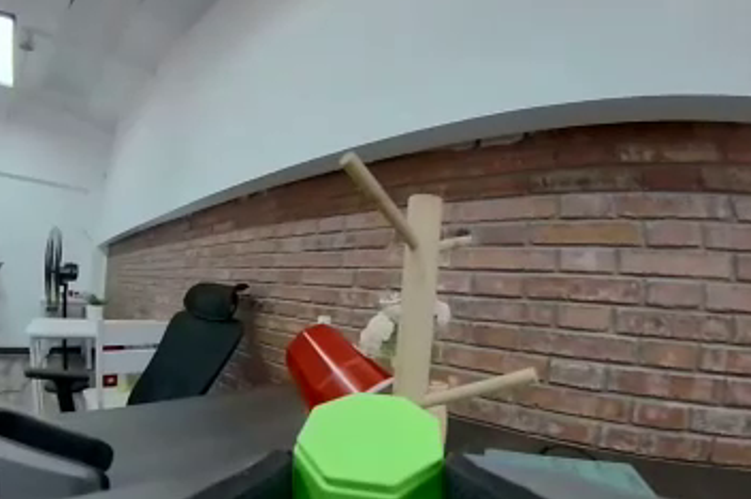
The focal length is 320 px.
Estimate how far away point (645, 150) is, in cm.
50.5
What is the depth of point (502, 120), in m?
0.603
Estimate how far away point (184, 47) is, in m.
1.995
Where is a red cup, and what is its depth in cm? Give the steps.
Pixel: (325, 365)
Endpoints: (304, 396), (354, 346)
Size in pixels = sqrt((354 - 304)^2 + (396 - 346)^2) = 71 px
Actual size ≈ 4.8 cm
Depth = focal length * actual size / size in pixels = 320 * 4.8 / 71 = 21.6 cm
